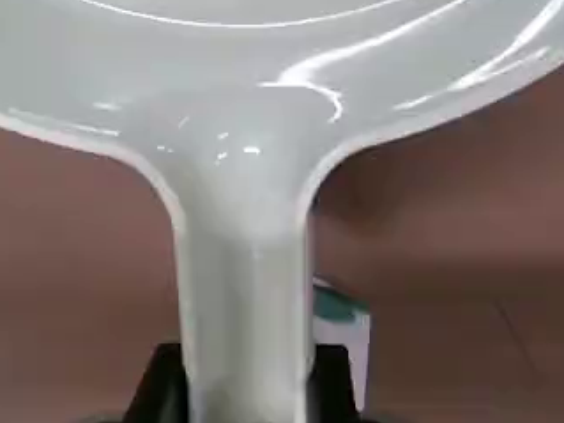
Q1. Estimate the distance from the camera to pixel (290, 324).
A1. It's about 6.0 inches away.

Q2. Estimate the camera's range to the handle @ (243, 291).
A2. 6.1 inches from the camera.

Q3. Tell me how far into the scene pixel (22, 59) sits, measured from the camera.
A3. Maybe 6.5 inches.

Q4. distance camera pixel (297, 98)
A4. Estimated at 6.7 inches.

